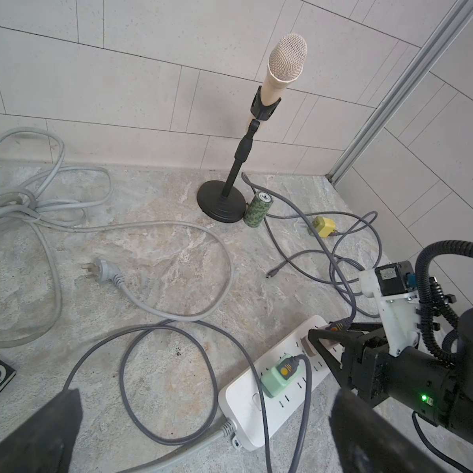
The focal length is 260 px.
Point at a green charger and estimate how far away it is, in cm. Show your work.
Pixel: (277, 378)
Endpoints: (264, 391), (298, 358)
Apparent size = √((298 − 264)² + (391 − 358)²) = 47 px
Real size ≈ 6.0 cm
Distance = focal length × real size ÷ apparent size = 260 × 6.0 ÷ 47 = 33.2 cm
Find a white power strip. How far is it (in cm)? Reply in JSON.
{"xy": [238, 396], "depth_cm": 33.3}
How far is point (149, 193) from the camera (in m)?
0.534
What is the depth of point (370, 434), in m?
0.072
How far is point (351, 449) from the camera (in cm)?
8.1
